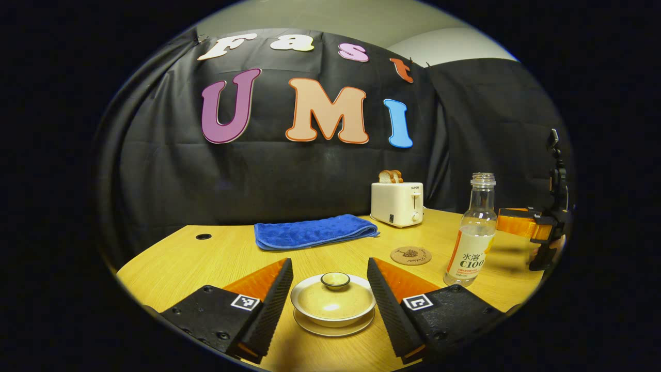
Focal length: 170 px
### please estimate depth for the wooden table seen at <217, 259>
(Unit: mm) No need to be exact.
270 mm.

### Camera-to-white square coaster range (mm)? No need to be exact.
No white square coaster in view.

### what is distance of the white toaster to the camera
(Unit: mm) No need to be exact.
496 mm.

